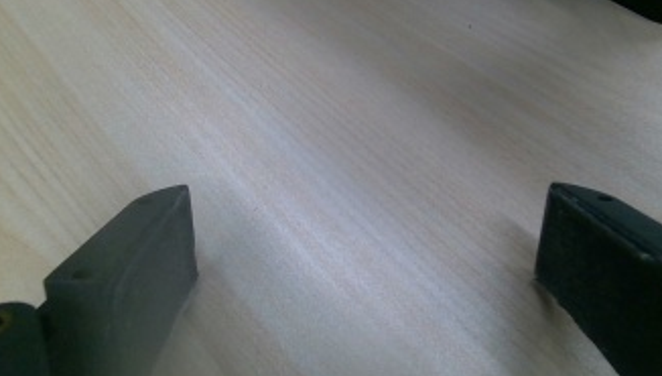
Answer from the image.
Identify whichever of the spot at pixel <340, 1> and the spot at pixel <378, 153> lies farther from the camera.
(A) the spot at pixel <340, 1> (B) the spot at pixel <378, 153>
A
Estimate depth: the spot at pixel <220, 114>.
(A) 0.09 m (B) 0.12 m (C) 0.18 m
B
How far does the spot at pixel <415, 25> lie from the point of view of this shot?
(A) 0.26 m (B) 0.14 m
B
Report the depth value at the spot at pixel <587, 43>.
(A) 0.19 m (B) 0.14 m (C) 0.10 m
B
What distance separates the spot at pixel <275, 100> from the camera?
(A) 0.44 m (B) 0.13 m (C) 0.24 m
B
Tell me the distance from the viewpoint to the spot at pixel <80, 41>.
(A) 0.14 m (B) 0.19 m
A
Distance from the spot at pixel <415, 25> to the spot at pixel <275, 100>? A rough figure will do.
0.05 m
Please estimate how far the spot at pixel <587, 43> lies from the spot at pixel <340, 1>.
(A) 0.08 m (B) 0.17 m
A
